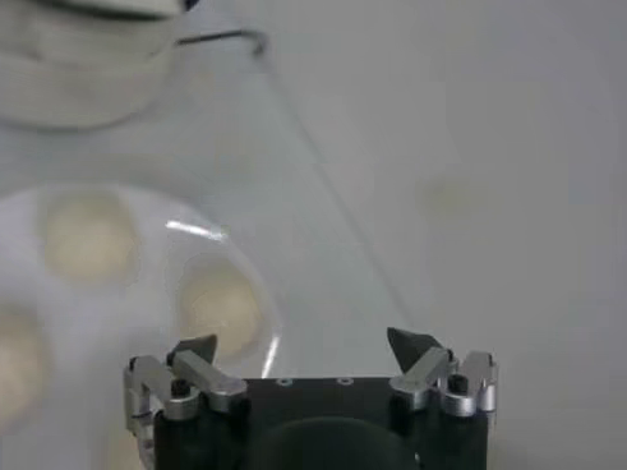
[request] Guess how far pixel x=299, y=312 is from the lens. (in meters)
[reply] 0.471 m
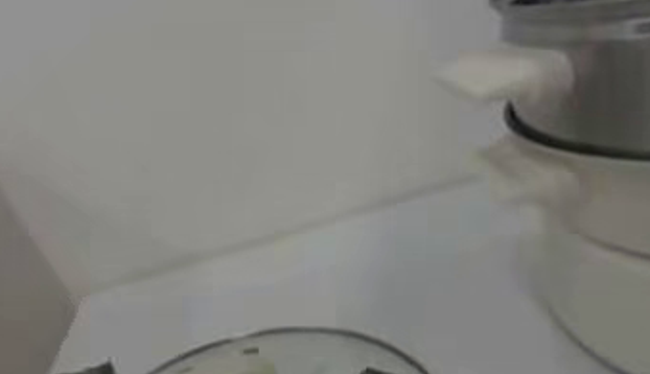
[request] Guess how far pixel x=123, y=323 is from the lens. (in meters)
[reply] 0.612 m
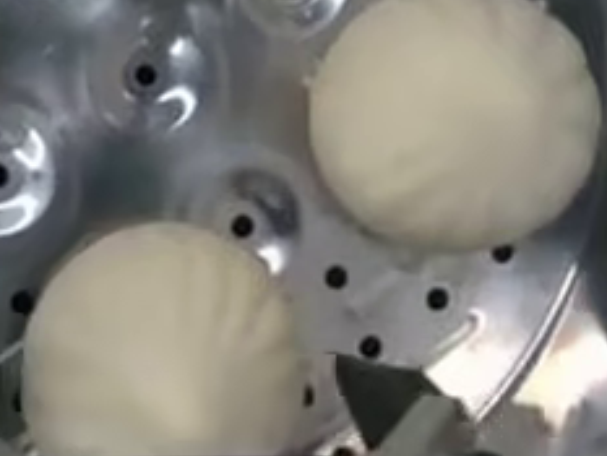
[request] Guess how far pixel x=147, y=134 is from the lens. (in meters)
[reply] 0.239 m
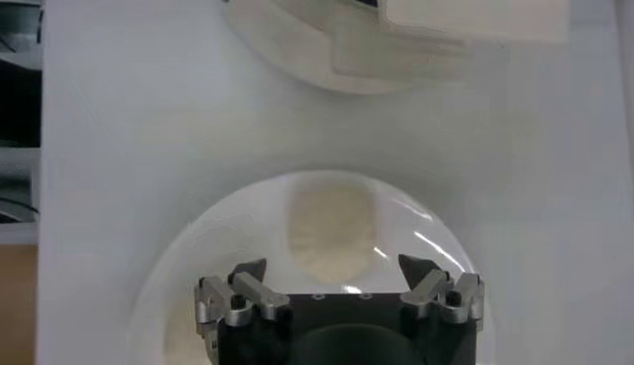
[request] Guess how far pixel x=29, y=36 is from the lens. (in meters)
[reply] 0.787 m
